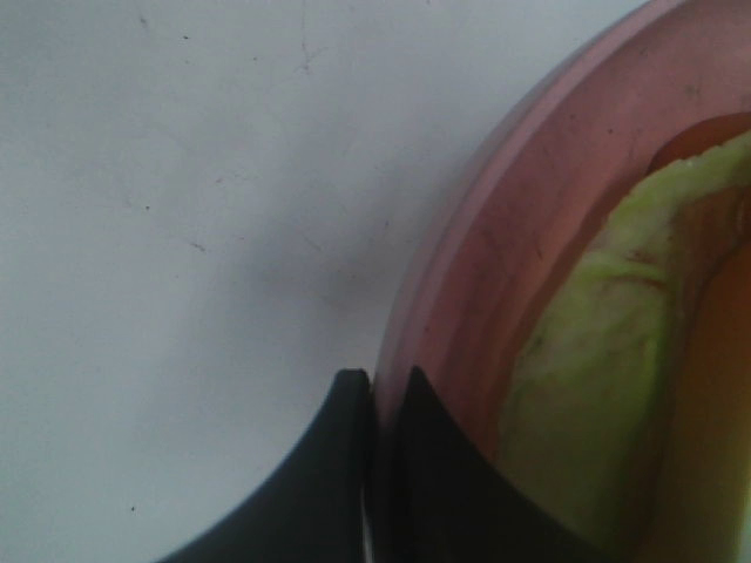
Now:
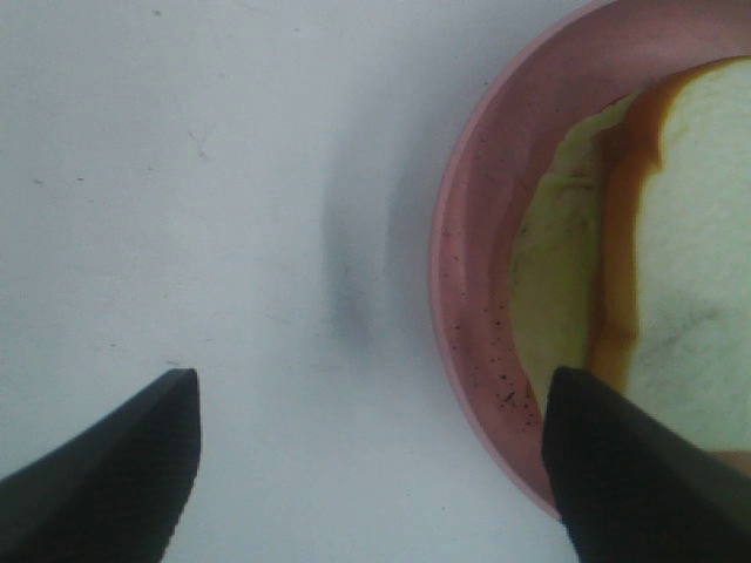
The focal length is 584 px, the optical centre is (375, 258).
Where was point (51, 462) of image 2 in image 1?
on the gripper
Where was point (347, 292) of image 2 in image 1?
[372, 240]
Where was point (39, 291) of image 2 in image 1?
[78, 119]
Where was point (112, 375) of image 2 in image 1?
[121, 233]
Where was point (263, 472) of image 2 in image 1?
[236, 379]
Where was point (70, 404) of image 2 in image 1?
[66, 245]
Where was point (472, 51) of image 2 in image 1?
[541, 77]
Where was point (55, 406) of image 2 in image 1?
[48, 242]
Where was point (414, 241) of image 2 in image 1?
[443, 217]
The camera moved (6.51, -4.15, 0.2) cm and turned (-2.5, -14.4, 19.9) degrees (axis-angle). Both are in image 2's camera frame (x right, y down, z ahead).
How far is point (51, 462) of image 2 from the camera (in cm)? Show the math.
Match in image 1: it moves with the camera, so can't triangulate
Estimated depth ~ 8.1 cm
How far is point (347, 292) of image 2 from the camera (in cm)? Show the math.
Match in image 1: (372, 240)
Lens distortion: small
Without the rotation = (372, 240) rotated by (2.5, 14.4, -19.9) degrees = (508, 190)
Shift in x = 508 - 347 = 161 px
Pixels from centre = 508 - 375 = 133 px
Depth = (focal length * move right - pixels from centre * move ahead) / shift = (584 * 6.51 - 133 * 0.2) / 161 = (3801.84 - 26.6) / 161 = 3775.24 / 161 = 23.4 cm
